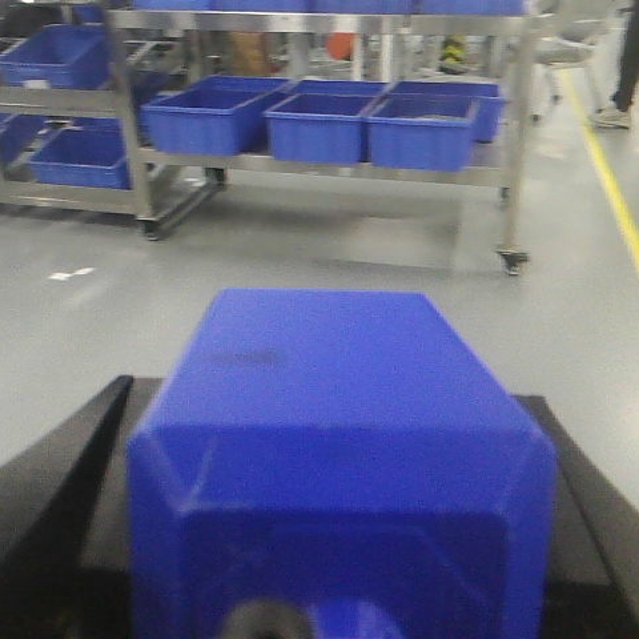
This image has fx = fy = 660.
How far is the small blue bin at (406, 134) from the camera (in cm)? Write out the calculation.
True size ~ 33.5 cm
Edge pixels: (369, 134), (474, 134)
Apparent size = 474 - 369 = 105 px
Depth = focal length * true size / apparent size = 660 * 33.5 / 105 = 210.6 cm
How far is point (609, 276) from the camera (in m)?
2.300
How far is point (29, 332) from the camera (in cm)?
212.0
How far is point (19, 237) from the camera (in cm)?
276.7
